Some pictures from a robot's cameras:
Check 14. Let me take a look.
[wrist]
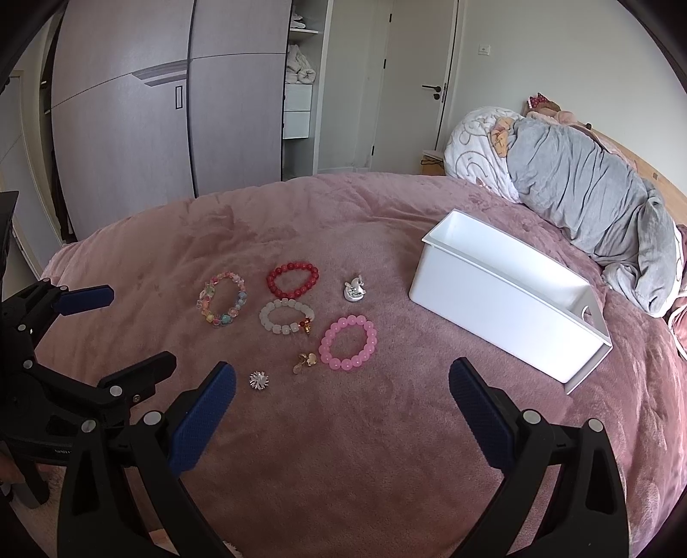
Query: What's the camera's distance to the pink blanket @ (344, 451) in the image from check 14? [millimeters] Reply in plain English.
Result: It's 197 mm away.
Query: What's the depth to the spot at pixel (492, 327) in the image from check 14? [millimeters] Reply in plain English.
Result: Looks like 297 mm.
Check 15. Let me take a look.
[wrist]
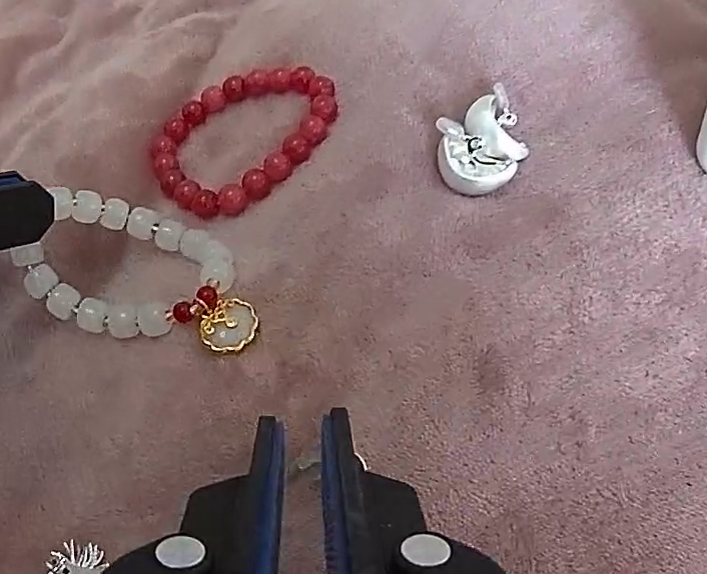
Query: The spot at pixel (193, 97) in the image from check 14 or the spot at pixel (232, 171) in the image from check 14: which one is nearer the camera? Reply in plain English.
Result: The spot at pixel (193, 97) in the image from check 14.
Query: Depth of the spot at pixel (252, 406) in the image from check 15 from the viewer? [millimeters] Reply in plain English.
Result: 159 mm.
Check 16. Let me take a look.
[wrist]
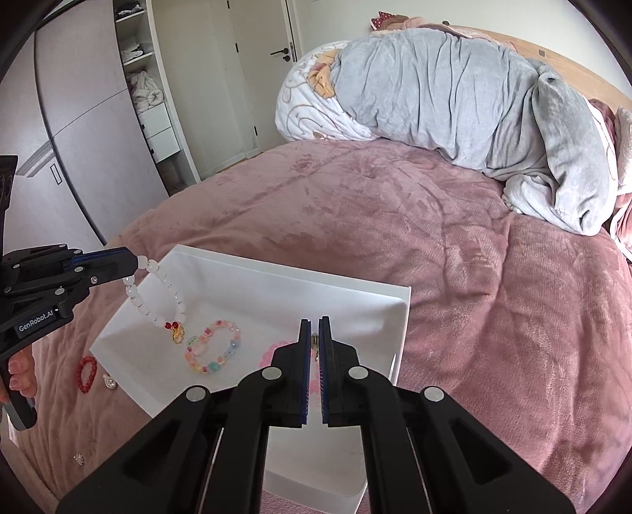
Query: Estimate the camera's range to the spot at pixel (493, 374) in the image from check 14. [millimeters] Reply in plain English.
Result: Approximately 266 mm.
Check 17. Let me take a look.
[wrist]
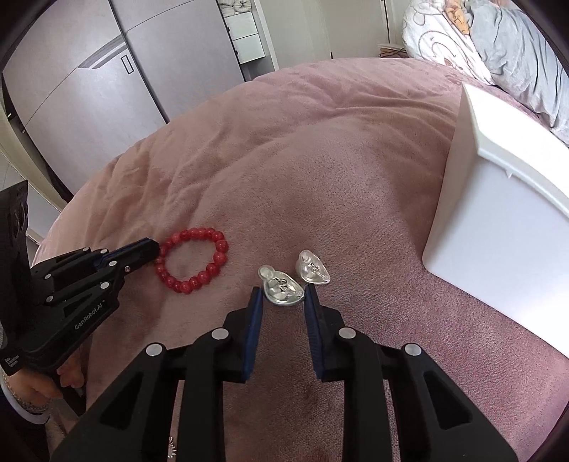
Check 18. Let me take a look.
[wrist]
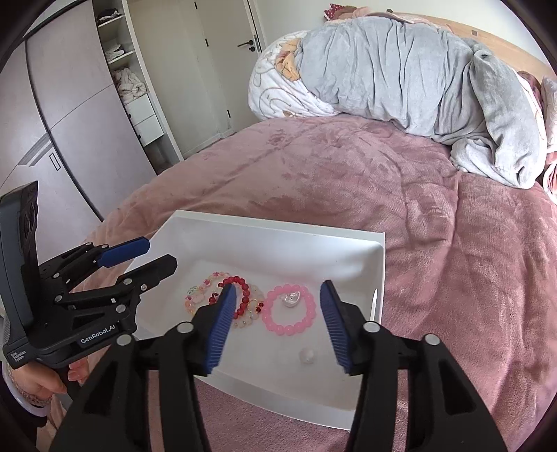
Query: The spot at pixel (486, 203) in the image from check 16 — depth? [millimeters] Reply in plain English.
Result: The camera is 425 mm from the spot at pixel (486, 203) in the image from check 16.
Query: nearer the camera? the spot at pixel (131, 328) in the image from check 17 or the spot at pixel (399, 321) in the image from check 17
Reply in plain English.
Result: That would be the spot at pixel (399, 321) in the image from check 17.
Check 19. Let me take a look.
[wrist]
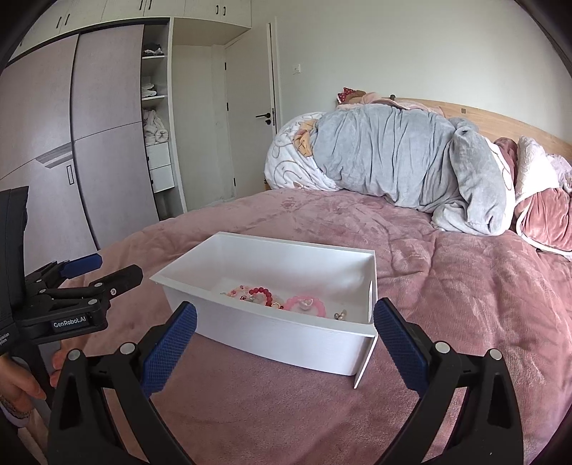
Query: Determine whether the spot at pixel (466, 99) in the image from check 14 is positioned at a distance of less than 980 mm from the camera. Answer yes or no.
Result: no
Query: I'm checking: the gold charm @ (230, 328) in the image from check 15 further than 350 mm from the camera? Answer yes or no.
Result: no
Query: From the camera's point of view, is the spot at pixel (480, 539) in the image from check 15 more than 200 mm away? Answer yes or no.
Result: no
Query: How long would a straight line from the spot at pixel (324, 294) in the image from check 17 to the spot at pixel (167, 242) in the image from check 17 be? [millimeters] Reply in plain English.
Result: Somewhere around 142 mm.
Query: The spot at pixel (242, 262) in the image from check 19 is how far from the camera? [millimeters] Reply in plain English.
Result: Estimated at 406 mm.
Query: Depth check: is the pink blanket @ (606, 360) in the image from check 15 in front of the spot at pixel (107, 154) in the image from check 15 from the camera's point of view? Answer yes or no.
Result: yes
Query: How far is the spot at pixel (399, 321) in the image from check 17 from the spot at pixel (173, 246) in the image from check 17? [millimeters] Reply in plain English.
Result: Somewhere around 186 mm.
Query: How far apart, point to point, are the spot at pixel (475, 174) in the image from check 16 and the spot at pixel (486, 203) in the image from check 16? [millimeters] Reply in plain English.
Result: About 157 mm apart.
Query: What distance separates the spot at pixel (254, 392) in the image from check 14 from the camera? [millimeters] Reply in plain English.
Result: Around 232 mm.
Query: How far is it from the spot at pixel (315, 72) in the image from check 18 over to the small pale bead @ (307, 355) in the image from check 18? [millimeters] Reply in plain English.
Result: I get 746 mm.
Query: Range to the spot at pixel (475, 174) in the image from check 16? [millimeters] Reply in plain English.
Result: About 522 mm from the camera.
